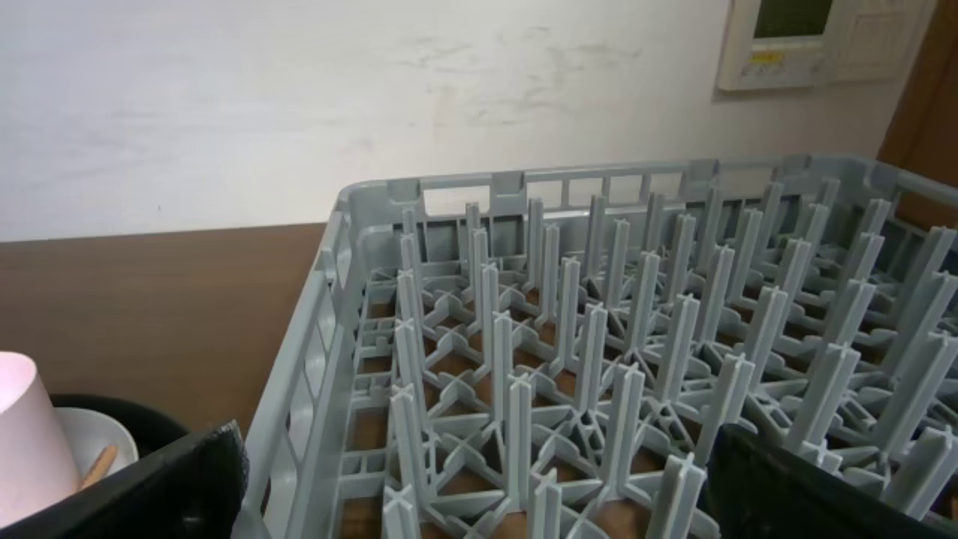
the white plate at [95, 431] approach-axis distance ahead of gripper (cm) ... 14.3
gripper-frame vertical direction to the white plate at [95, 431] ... down
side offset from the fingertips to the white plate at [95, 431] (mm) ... left 223
